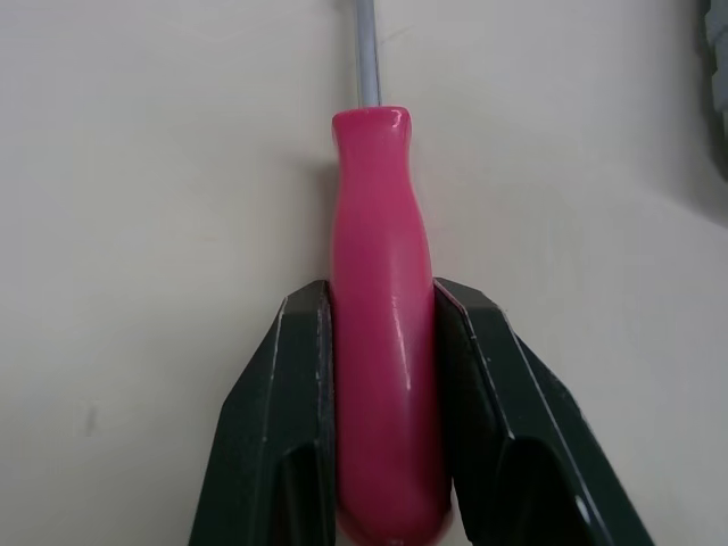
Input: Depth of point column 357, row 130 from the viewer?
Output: ~0.097 metres.
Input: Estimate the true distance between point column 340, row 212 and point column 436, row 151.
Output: ~0.034 metres.
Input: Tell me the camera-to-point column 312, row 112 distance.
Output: ~0.114 metres.
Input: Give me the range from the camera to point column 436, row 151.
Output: ~0.111 metres.
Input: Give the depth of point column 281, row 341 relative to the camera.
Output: ~0.069 metres.
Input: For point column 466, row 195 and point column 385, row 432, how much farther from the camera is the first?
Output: ~0.036 metres.
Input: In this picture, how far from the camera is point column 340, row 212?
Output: ~0.093 metres.
